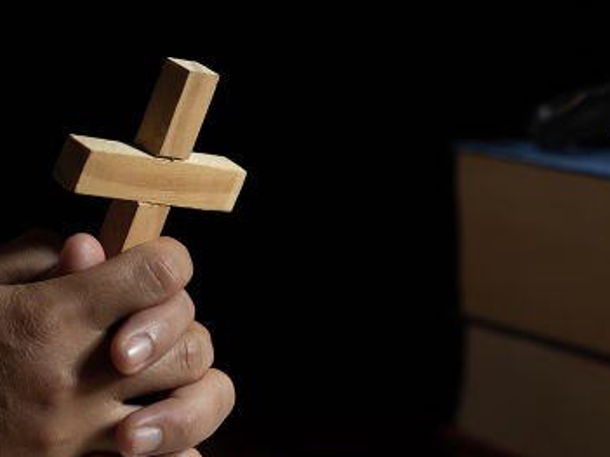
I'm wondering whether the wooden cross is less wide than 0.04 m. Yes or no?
No

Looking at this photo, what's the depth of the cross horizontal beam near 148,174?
0.757 m

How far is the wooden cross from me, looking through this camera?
0.757 m

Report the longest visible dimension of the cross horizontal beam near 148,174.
0.064 m

